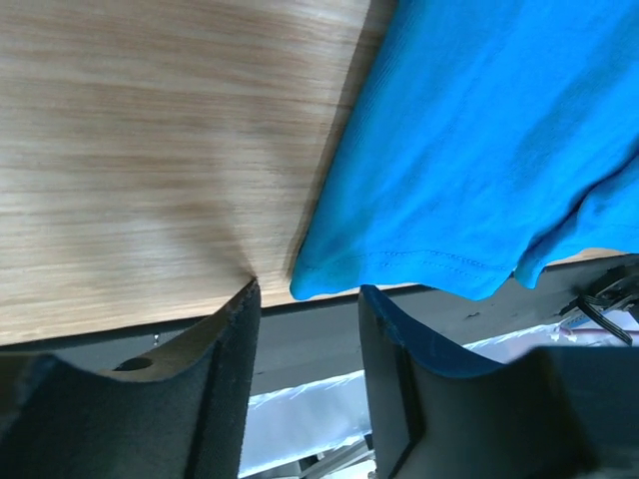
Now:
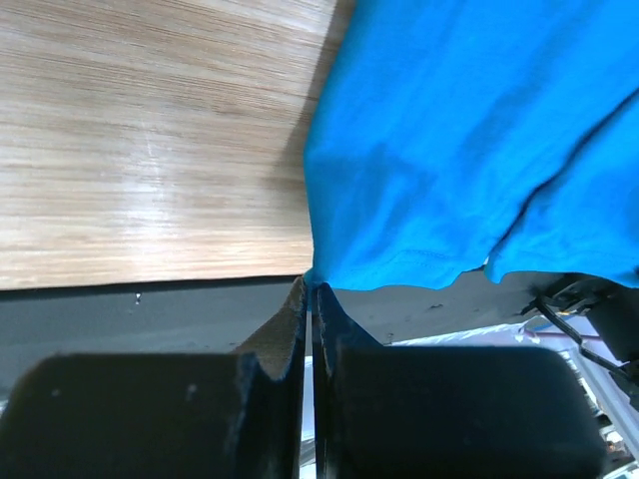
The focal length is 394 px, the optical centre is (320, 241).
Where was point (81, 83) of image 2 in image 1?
[73, 111]
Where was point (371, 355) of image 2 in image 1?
on the gripper
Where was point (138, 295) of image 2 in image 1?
[156, 336]
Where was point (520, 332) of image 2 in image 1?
[556, 331]
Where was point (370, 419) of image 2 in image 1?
on the gripper
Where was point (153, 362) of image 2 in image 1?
on the gripper
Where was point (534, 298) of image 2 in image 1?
[575, 298]
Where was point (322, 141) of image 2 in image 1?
[365, 156]
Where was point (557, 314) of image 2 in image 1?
[599, 312]
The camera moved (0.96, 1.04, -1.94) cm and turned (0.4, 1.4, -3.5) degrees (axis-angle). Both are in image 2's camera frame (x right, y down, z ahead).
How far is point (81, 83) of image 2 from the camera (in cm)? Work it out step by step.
In image 1: (73, 111)
Lens distortion: small
With the camera's turn undone = (73, 111) rotated by (-0.4, -1.4, 3.5) degrees = (68, 97)
Parallax in y = 97 - 83 = 14 px
Pixels from centre = 97 - 241 = -144 px
Depth = (focal length · move down - pixels from centre · move ahead) / parallax = (394 · 1.04 - (-144) · (-1.94)) / 14 = (409.76 - 279.36) / 14 = 130.4 / 14 = 9.3 cm
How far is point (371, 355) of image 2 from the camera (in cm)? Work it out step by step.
In image 1: it moves with the camera, so can't triangulate
Depth by eye ≈ 3.4 cm
